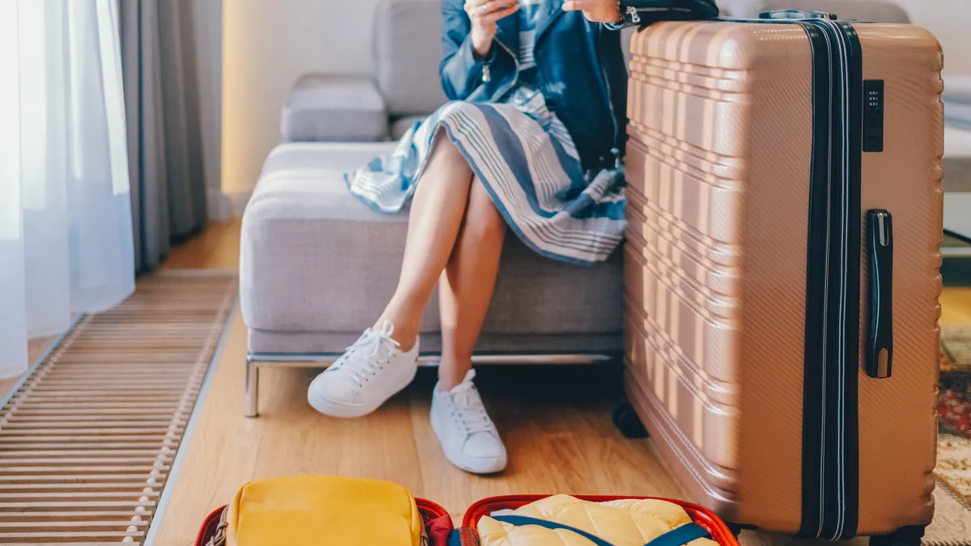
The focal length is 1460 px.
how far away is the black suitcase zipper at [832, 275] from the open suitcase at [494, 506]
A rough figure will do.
approximately 0.6 m
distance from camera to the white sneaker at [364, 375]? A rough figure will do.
approximately 2.6 m
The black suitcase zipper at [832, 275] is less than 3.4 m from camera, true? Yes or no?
yes
